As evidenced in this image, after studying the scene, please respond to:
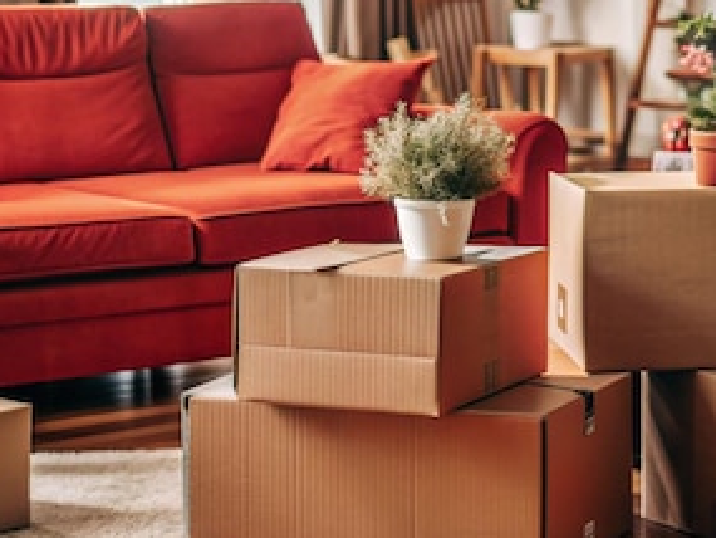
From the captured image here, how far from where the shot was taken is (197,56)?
5760 mm

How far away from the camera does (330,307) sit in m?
3.53

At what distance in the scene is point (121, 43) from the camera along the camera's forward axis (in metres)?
5.64

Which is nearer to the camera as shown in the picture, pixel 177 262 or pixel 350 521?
pixel 350 521

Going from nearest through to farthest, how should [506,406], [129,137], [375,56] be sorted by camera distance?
[506,406], [129,137], [375,56]

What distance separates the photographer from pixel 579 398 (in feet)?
12.0

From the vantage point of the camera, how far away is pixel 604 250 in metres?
3.79

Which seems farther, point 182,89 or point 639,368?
point 182,89

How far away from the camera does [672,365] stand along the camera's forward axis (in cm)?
382

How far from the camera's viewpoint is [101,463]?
4375 millimetres

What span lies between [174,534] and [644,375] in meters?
0.94

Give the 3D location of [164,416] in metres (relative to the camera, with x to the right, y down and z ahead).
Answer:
(-0.44, 0.34, 4.86)

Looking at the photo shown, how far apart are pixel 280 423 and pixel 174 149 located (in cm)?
210

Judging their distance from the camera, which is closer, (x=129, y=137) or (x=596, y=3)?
(x=129, y=137)

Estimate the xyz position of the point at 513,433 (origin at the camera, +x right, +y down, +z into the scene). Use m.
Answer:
(0.26, 0.28, 3.54)

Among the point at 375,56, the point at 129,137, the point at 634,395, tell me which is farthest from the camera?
the point at 375,56

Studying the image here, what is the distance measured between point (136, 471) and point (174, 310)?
2.15 ft

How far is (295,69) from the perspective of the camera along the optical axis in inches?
229

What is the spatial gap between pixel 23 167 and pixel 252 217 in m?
0.72

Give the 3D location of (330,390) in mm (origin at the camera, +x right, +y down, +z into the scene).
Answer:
(-46, 204, 3554)

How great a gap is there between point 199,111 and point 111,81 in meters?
0.26

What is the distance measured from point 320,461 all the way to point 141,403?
4.53 feet

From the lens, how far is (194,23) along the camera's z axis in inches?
228
